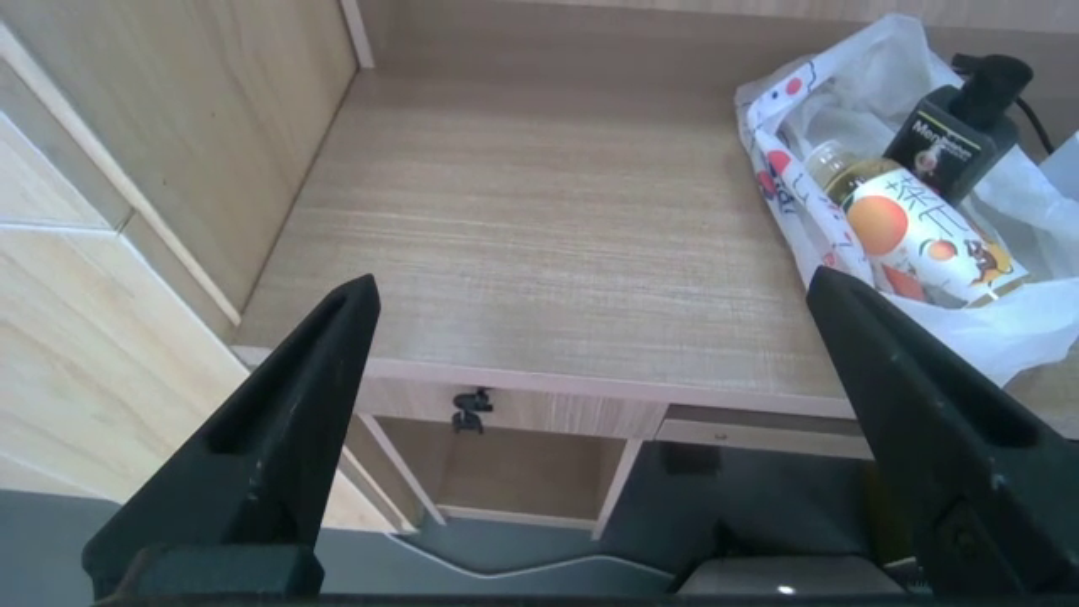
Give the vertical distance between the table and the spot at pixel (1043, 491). 261mm
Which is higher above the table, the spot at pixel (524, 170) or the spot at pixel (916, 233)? the spot at pixel (916, 233)
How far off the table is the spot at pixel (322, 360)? 246mm
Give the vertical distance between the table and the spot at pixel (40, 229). 105mm
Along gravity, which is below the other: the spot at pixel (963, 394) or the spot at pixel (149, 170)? the spot at pixel (149, 170)
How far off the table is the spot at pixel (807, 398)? 0mm
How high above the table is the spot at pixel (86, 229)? 107mm
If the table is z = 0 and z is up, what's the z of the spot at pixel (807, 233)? 39mm
